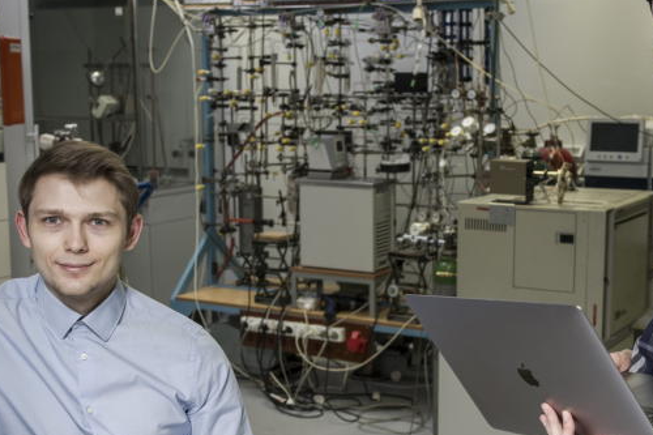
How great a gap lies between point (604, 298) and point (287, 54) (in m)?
2.73

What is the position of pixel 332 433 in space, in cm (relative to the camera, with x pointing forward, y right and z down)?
(454, 3, 91)

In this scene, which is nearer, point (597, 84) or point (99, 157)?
point (99, 157)

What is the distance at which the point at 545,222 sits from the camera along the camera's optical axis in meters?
3.37

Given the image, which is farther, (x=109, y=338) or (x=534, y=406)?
(x=109, y=338)

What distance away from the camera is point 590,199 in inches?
138

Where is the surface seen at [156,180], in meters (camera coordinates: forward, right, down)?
(6.13, -0.96, -0.20)

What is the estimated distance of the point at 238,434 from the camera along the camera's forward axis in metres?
1.83

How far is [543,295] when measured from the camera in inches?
134

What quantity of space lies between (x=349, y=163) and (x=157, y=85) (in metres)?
1.90

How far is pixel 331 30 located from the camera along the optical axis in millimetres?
5189

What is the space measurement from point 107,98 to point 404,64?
168 cm

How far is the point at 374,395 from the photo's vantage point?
4.95 meters

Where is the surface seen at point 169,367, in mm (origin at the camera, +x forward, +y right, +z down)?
(1837, -269, 257)

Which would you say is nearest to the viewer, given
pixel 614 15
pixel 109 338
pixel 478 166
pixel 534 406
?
pixel 534 406

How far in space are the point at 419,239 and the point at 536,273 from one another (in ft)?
3.54

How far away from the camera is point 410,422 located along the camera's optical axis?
184 inches

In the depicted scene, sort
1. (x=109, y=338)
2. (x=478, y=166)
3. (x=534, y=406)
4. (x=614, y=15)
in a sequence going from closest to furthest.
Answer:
(x=534, y=406) → (x=109, y=338) → (x=478, y=166) → (x=614, y=15)

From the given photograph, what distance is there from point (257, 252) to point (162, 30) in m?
1.73

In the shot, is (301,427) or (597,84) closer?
(301,427)

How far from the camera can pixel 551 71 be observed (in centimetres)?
589

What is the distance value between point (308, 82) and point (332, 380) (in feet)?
4.54

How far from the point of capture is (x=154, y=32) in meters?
6.16
